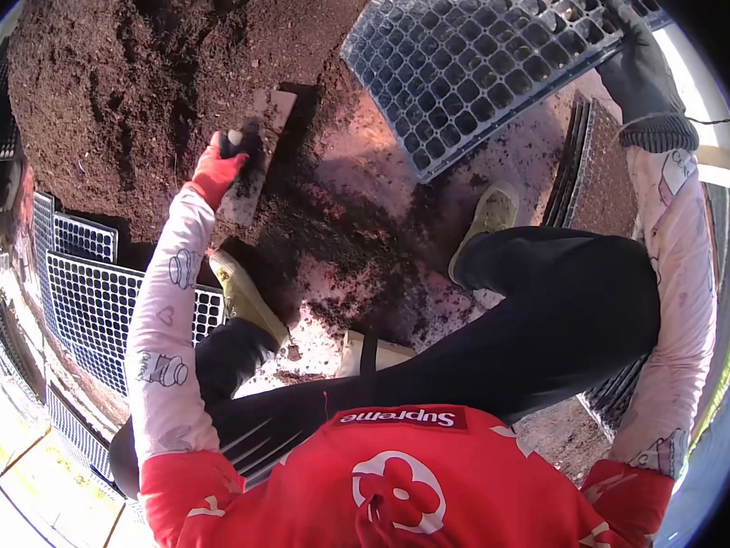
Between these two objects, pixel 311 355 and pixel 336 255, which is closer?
pixel 336 255

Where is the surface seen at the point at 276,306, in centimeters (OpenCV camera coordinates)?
(-19.3, 7.1, 59.1)

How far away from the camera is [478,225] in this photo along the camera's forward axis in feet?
1.718

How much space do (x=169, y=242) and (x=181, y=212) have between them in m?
0.041

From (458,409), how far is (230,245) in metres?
0.516

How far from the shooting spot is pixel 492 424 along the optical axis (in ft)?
0.674

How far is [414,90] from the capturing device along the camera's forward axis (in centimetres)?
28.4

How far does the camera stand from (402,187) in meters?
0.544

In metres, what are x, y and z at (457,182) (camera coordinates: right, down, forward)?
(0.195, -0.191, 0.543)

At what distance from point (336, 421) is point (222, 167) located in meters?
0.343

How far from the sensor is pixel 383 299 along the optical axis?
0.603 metres

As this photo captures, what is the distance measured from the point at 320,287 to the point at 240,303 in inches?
6.75

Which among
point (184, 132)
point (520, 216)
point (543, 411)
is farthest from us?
point (543, 411)

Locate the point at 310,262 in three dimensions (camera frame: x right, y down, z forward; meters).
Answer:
(-0.113, -0.025, 0.573)

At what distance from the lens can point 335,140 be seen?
1.671 ft

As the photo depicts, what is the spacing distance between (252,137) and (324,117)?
0.160 metres

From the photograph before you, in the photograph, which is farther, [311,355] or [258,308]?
[311,355]

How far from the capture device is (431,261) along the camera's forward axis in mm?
585

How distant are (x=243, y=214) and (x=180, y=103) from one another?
0.969 feet

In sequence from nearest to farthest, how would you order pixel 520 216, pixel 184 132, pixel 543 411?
pixel 184 132 → pixel 520 216 → pixel 543 411

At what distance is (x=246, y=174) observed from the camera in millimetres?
416

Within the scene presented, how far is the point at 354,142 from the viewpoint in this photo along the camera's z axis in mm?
515
